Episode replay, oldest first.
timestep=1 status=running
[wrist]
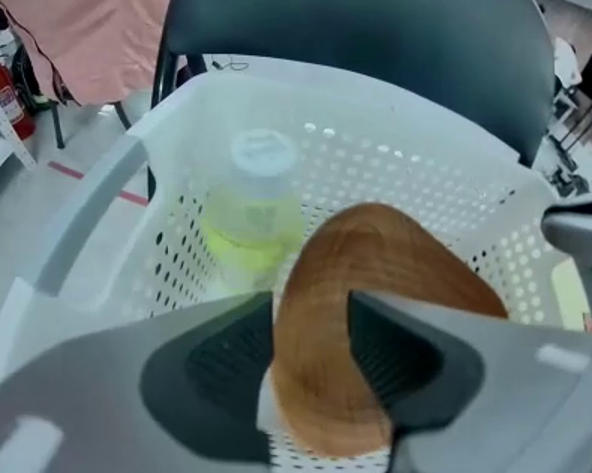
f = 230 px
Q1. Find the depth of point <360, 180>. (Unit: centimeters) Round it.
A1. 20cm

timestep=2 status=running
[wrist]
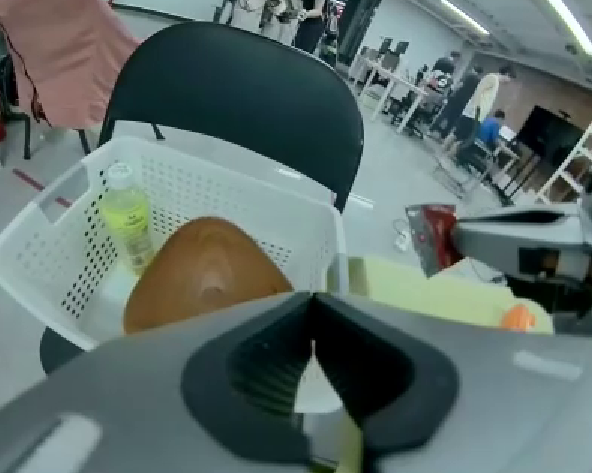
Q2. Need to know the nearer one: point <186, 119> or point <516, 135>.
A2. point <186, 119>

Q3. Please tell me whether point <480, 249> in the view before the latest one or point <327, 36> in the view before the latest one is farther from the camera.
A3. point <480, 249> in the view before the latest one

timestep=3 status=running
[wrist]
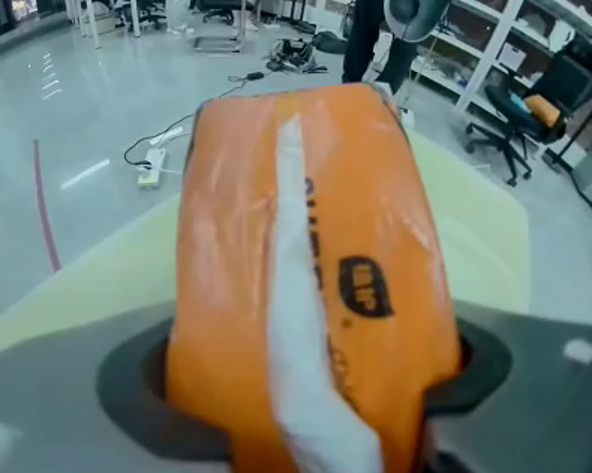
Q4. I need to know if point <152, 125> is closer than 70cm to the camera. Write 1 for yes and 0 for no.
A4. 0

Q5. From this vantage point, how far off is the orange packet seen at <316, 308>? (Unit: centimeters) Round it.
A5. 6cm

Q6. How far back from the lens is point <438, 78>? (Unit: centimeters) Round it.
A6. 164cm

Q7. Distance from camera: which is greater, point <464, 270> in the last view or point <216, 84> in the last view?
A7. point <216, 84> in the last view

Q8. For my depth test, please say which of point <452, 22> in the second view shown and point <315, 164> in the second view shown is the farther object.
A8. point <452, 22> in the second view shown

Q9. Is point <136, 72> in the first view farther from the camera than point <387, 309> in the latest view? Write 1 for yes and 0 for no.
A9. 1

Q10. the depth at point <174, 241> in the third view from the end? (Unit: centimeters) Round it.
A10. 15cm

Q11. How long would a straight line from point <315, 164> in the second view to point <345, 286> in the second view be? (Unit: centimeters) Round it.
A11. 20cm

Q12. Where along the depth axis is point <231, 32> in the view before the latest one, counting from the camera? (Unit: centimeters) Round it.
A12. 25cm

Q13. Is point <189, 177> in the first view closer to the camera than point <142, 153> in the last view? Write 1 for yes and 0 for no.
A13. 1

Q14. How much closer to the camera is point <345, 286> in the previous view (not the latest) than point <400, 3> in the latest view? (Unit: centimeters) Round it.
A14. 30cm

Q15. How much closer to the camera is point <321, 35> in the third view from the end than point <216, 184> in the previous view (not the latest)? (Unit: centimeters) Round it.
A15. 17cm

